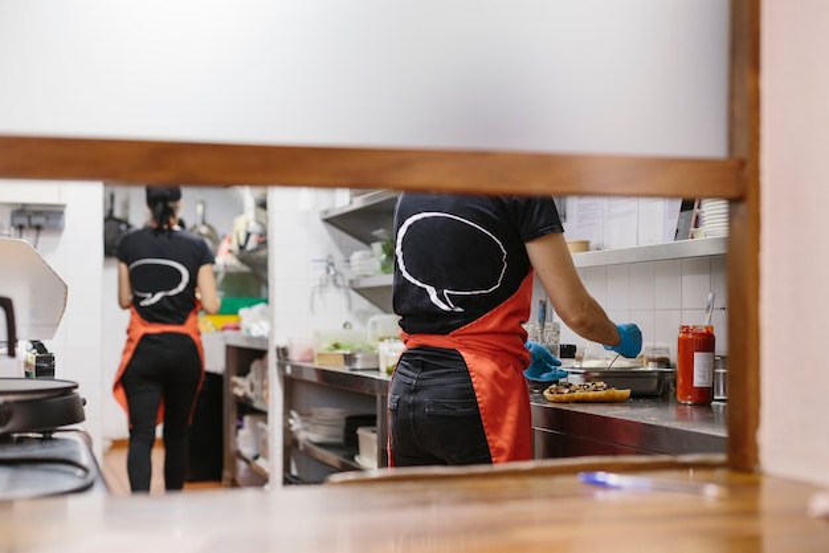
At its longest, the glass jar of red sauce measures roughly 0.16 m.
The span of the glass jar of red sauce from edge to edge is 0.07 m.
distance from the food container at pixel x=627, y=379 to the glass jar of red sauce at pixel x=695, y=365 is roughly 0.19 m
